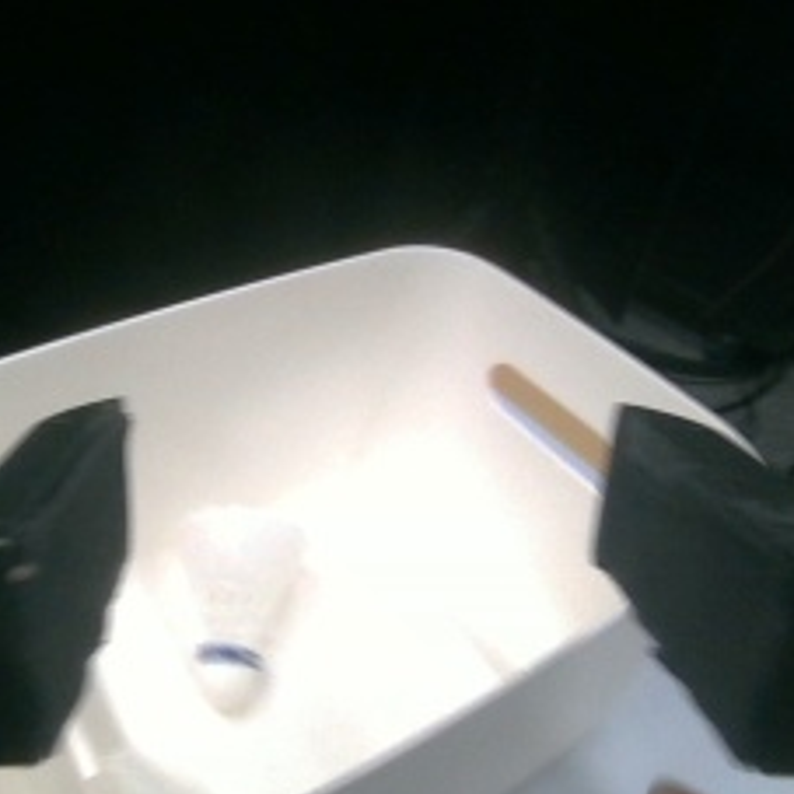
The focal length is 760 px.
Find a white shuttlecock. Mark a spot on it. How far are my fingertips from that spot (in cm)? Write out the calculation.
Where the fingertips would meet: pixel (349, 459), depth ≈ 11.2 cm
White shuttlecock: pixel (243, 543), depth ≈ 34.5 cm
Ahead = object depth - fingertip depth = 34.5 - 11.2 = 23.3 cm
Right of the fingertips ≈ -2.9 cm
Down from the fingertips ≈ 5.2 cm
Straight-line distance = √(ahead² + right² + down²) = √(23.3² + (-2.9)² + 5.2²) = 24.0 cm
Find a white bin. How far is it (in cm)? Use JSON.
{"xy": [320, 393], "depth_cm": 36.1}
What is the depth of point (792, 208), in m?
1.207
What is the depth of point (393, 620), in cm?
36.0
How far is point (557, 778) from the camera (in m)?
0.309
